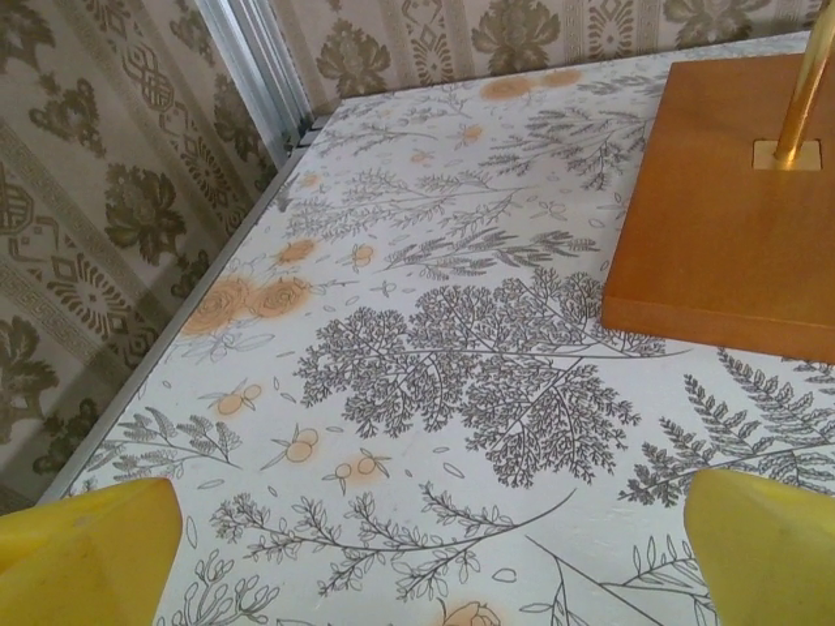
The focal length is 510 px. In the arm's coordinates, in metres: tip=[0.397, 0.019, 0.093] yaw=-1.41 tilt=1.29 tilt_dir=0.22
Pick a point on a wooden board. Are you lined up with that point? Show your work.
Wooden board: pixel (723, 261)
Spot straight below the gripper: below the image
Error right in the image ≈ 0.105 m
Error up in the image ≈ 0.110 m
Image right, in the arm's axes = (cos(yaw), sin(yaw)) = (cos(-1.41), sin(-1.41)) = (0.160, -0.987)
Image up, in the arm's axes = (-sin(yaw), cos(yaw)) = (0.987, 0.160)
Move = error right · image right + error up · image up = 0.105 · (0.160, -0.987) + 0.110 · (0.987, 0.160) = (0.125, -0.086) m
Goal = tip + move = (0.397, 0.019) + (0.125, -0.086) = (0.522, -0.067) m
Distance to move = √(0.125² + (-0.086)²) = 0.152 m
Lined up (within 0.02 m)? 0.152 ≥ 0.02, so no
